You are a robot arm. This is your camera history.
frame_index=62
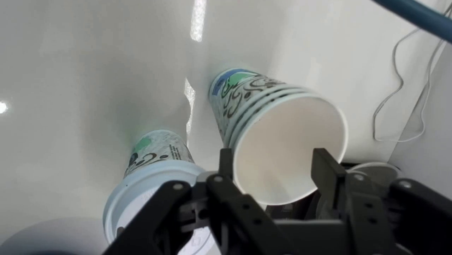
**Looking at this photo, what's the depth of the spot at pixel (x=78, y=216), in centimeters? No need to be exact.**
around 31cm

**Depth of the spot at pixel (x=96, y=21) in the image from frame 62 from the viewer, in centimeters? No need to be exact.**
around 23cm

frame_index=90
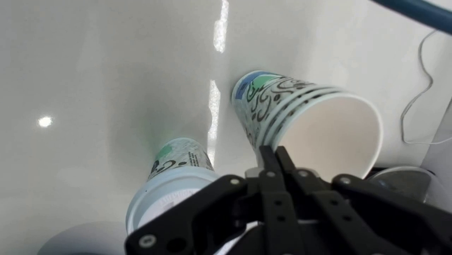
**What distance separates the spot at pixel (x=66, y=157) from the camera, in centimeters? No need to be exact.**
around 29cm

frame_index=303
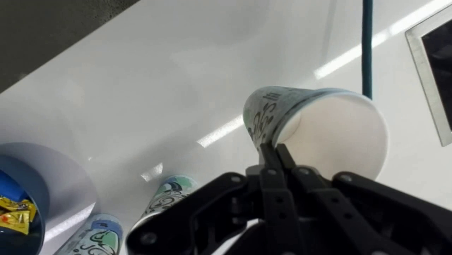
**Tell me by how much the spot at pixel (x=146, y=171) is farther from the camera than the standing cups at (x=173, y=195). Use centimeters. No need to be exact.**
around 6cm

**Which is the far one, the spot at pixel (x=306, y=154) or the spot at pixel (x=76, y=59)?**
the spot at pixel (x=76, y=59)

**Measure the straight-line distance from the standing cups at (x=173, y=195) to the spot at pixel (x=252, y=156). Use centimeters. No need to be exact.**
around 13cm

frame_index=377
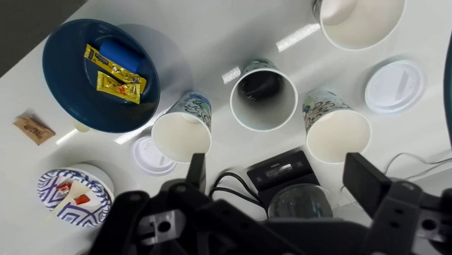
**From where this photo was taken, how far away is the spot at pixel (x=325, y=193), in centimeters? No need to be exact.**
around 53cm

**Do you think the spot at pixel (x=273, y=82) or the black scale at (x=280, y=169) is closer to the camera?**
the spot at pixel (x=273, y=82)

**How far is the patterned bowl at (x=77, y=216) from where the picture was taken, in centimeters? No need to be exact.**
around 54cm

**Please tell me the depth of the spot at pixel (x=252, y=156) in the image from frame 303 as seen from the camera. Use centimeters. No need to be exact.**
around 37cm

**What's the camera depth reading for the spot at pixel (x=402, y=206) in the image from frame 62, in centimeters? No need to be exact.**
around 11cm

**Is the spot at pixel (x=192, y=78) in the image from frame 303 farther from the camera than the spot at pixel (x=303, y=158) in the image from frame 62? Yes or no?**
yes

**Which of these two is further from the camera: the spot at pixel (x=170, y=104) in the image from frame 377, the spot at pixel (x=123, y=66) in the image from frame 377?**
the spot at pixel (x=170, y=104) in the image from frame 377

